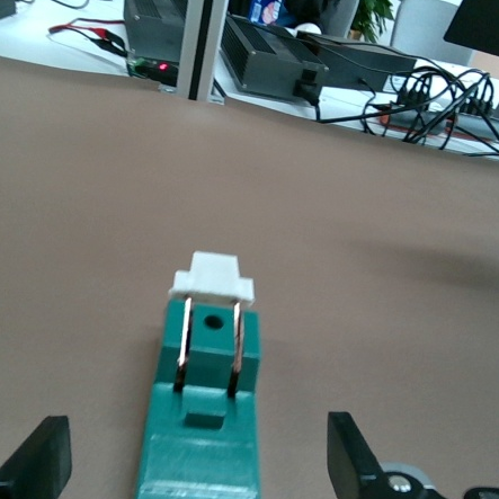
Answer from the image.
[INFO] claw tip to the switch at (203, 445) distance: 1.1 cm
